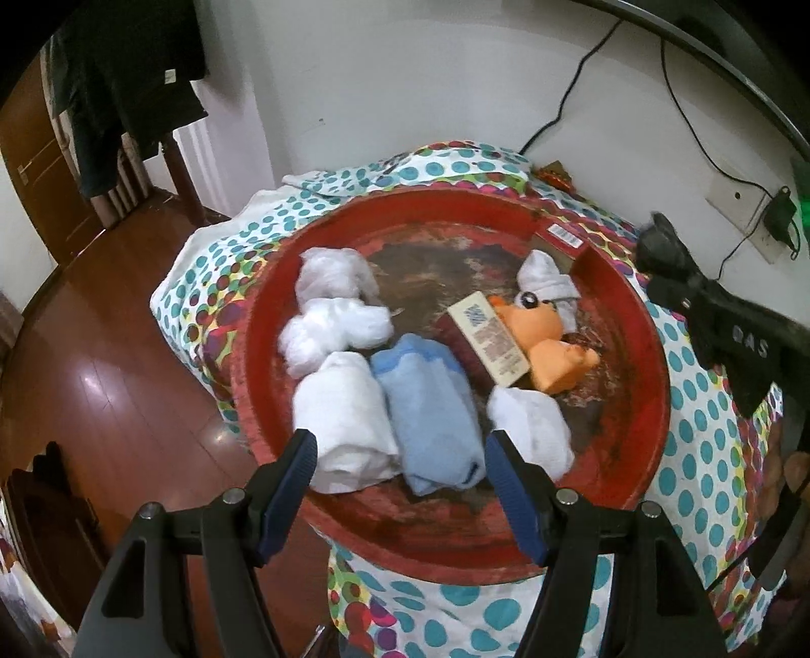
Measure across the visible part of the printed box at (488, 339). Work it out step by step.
Real size: about 3.7 cm
Opposite edges: (459, 360), (506, 328)
Size in pixels = sqrt((506 - 459)^2 + (360 - 328)^2) = 57 px
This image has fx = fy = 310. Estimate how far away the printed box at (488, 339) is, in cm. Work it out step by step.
Distance from the camera = focal length * real size / size in pixels = 310 * 3.7 / 57 = 20.1 cm
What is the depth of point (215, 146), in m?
0.810
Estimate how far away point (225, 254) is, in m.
0.425
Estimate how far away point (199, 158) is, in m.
0.932
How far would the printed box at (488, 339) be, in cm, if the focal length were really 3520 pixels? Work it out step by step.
Distance from the camera = focal length * real size / size in pixels = 3520 * 3.7 / 57 = 228.5 cm
